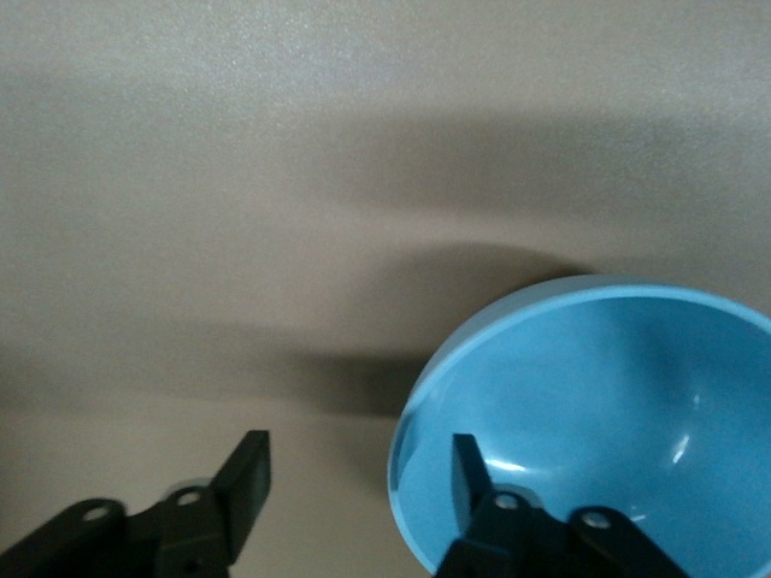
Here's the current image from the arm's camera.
Depth-wise, along the approach, the blue bowl at x=602, y=408 lies in front of the fingers by 3.0 cm.
The gripper's vertical error to the blue bowl at x=602, y=408, expressed in its own frame, is 1.2 cm up.
To line up with the blue bowl at x=602, y=408, the gripper must shift right.
